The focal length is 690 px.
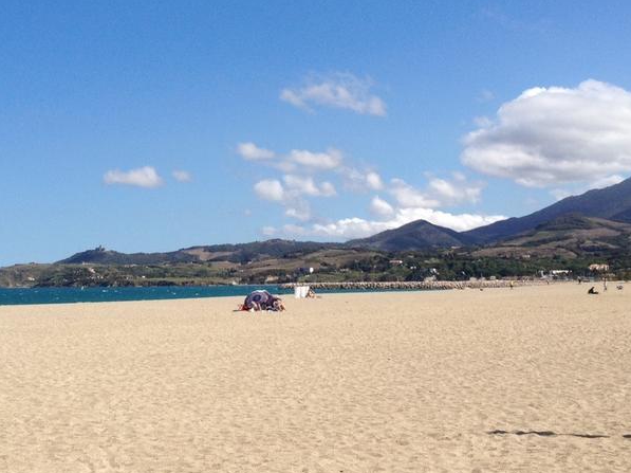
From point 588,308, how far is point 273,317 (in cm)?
2012

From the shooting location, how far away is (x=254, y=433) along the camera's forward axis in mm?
10559

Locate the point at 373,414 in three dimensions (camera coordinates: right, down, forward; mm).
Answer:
(958, 2993, 11946)

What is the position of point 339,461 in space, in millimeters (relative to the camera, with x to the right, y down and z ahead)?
(293, 2863, 9015)

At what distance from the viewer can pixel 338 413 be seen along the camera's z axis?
1204 centimetres

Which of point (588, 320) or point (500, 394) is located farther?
point (588, 320)

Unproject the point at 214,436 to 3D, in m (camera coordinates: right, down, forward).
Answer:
(-1.52, 2.97, 10.39)

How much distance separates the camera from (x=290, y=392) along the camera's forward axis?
14061 mm

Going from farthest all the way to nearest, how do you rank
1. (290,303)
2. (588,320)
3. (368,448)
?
(290,303)
(588,320)
(368,448)

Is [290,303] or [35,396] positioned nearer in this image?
[35,396]

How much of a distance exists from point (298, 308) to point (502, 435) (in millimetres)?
40294

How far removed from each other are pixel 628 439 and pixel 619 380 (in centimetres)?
556

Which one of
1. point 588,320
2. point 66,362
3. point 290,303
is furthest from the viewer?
point 290,303

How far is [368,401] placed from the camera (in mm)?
13086

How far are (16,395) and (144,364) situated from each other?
15.9ft

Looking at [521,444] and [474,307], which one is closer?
[521,444]

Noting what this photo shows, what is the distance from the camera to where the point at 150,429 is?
10816 millimetres

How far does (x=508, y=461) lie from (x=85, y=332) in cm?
2386

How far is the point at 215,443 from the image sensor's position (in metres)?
9.96

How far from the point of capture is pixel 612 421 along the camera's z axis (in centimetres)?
1131

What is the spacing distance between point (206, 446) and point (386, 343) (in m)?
14.4

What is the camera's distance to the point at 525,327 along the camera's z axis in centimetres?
2959

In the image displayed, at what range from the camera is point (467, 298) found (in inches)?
2740
